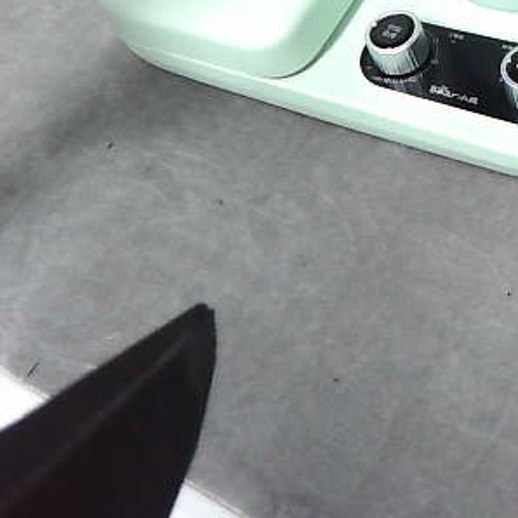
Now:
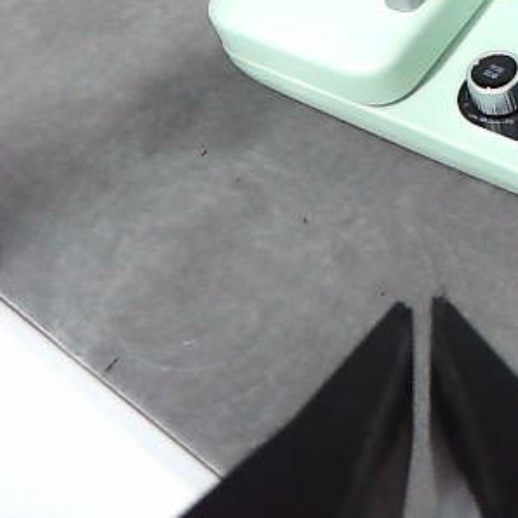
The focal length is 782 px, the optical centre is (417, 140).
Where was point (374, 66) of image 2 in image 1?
[272, 38]
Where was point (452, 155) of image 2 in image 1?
[360, 119]
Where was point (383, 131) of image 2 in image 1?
[289, 103]
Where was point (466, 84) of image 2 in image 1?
[367, 47]
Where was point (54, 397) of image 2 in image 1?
out of view
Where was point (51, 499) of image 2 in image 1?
out of view
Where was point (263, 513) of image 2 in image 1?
on the gripper
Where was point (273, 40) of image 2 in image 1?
[167, 21]
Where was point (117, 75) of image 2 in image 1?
[12, 76]
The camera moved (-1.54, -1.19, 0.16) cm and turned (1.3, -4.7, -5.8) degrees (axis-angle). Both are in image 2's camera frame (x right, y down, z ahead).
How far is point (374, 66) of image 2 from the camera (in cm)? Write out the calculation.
In image 1: (272, 38)
Lens distortion: small
Without the rotation = (272, 38) rotated by (-1.3, 4.7, 5.8) degrees = (348, 46)
Parallax in x = 348 - 374 = -26 px
Pixels from centre = 348 - 417 = -69 px
Depth = (focal length · move right - pixels from centre · move ahead) / parallax = (782 · (-1.54) - (-69) · 0.16) / (-26) = (-1204.28 - (-11.04)) / (-26) = -1193.24 / (-26) = 45.9 cm
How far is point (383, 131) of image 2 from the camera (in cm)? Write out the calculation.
In image 1: (289, 103)
Lens distortion: small
Without the rotation = (289, 103) rotated by (-1.3, 4.7, 5.8) degrees = (358, 112)
Parallax in x = 358 - 383 = -25 px
Pixels from centre = 358 - 417 = -59 px
Depth = (focal length · move right - pixels from centre · move ahead) / parallax = (782 · (-1.54) - (-59) · 0.16) / (-25) = (-1204.28 - (-9.44)) / (-25) = -1194.84 / (-25) = 47.8 cm
